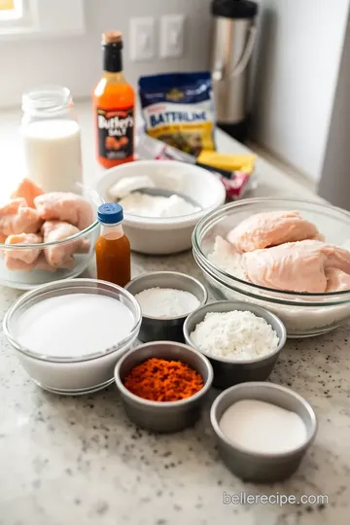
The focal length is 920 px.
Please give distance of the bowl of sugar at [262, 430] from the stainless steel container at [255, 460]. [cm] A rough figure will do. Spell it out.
four centimetres
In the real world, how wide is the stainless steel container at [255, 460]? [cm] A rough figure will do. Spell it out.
eight centimetres
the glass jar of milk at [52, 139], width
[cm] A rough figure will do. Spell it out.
seven centimetres
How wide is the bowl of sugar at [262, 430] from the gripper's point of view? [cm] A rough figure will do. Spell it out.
nine centimetres
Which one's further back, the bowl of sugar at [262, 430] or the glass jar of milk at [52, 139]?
the glass jar of milk
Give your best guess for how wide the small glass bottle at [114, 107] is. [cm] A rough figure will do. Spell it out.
five centimetres
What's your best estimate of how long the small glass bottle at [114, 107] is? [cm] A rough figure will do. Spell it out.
seventeen centimetres
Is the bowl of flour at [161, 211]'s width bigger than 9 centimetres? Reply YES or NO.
YES
